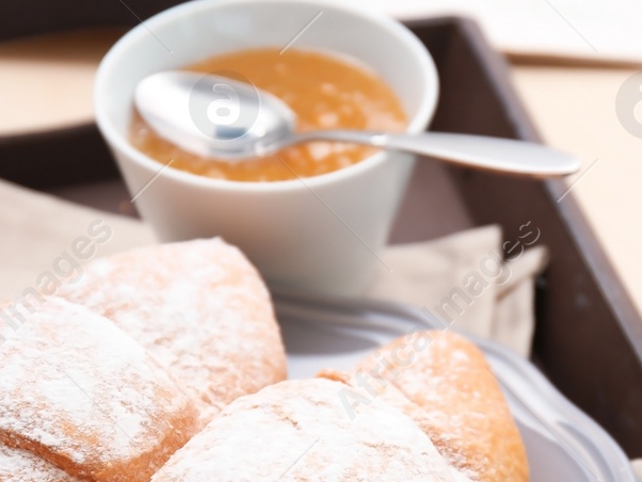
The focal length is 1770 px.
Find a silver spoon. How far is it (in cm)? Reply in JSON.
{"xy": [273, 126], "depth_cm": 50.3}
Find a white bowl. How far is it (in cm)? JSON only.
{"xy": [273, 211], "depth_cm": 47.9}
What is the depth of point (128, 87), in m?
0.509
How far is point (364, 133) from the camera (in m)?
0.496
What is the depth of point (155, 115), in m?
0.501
